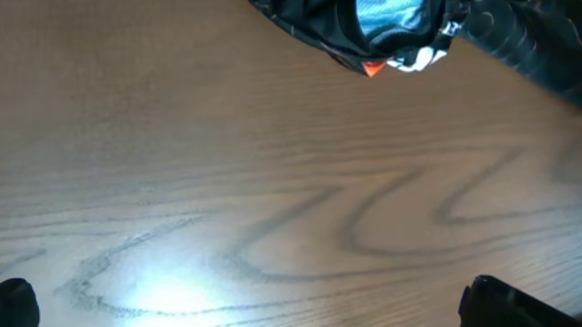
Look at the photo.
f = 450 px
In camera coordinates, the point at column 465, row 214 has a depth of 16.8 in.
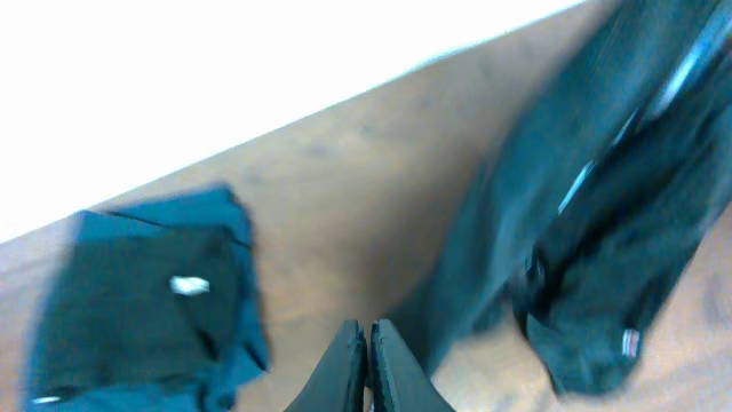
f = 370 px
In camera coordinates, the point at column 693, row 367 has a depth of 15.4 in.
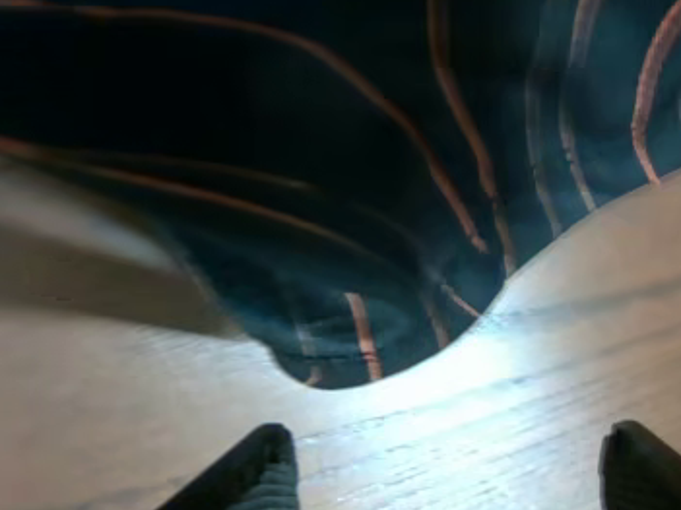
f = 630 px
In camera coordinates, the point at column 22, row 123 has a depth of 3.1 in.
